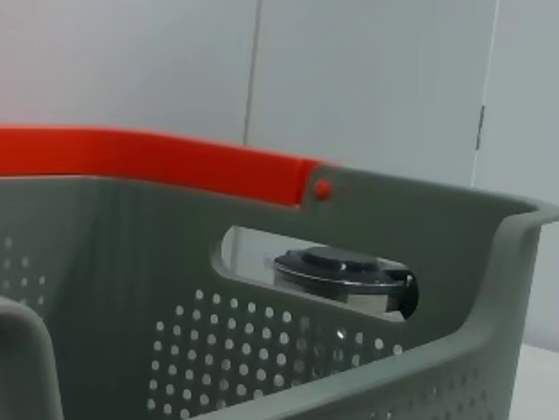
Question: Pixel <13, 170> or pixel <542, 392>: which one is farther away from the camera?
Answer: Pixel <542, 392>.

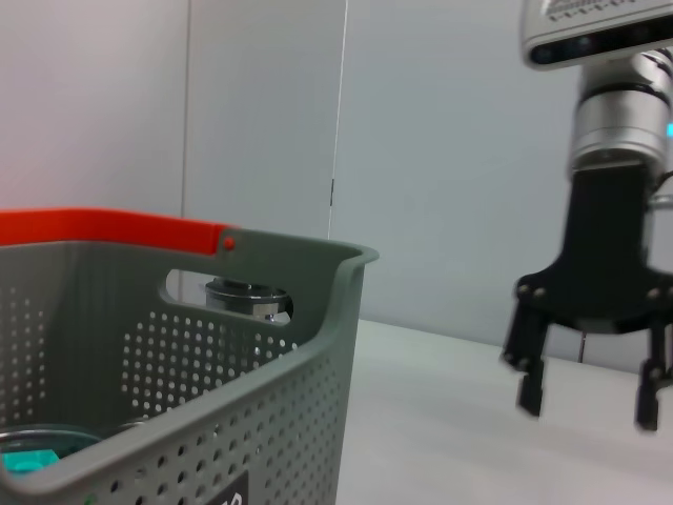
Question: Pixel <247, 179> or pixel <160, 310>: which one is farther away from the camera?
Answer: Pixel <247, 179>.

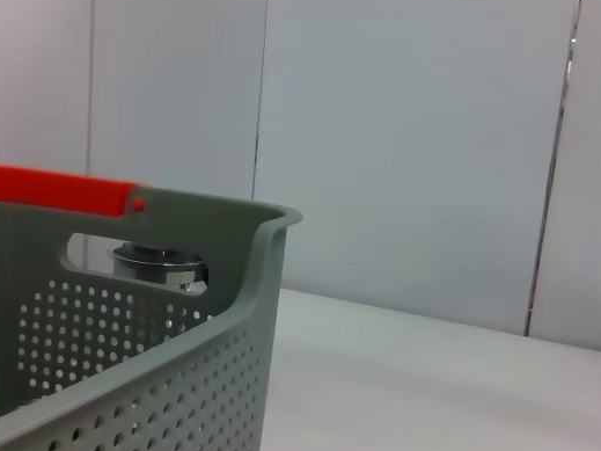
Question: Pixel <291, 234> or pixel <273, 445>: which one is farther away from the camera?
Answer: Pixel <291, 234>.

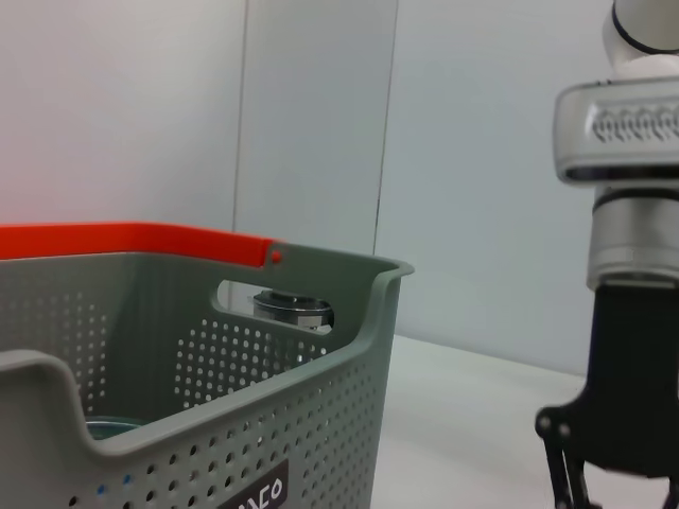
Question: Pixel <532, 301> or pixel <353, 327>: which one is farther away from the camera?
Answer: Pixel <532, 301>.

